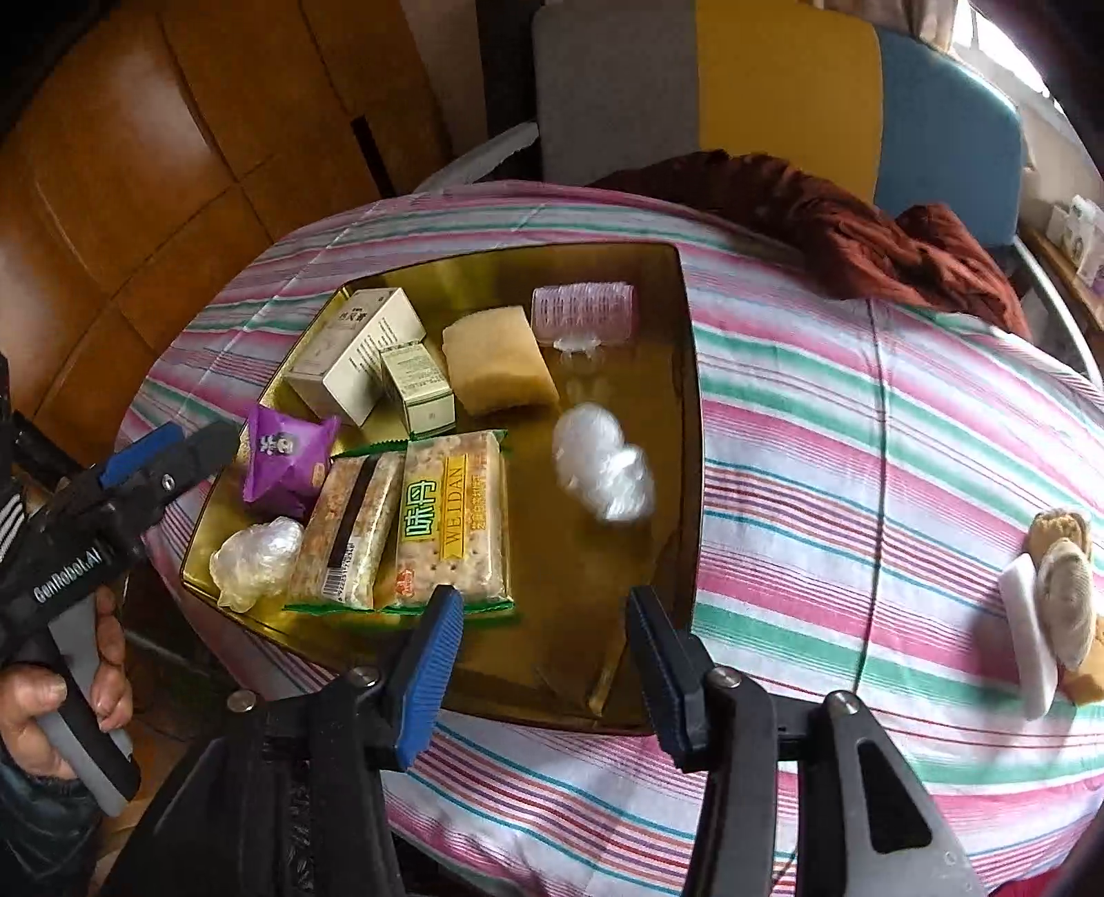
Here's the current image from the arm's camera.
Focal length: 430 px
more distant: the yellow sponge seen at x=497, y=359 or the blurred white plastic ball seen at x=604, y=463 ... the yellow sponge
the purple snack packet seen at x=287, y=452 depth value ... 209 millimeters
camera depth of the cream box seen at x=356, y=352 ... 258 millimeters
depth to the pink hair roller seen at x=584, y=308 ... 247 millimeters
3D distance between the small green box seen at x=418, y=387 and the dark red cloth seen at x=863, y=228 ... 380 millimeters
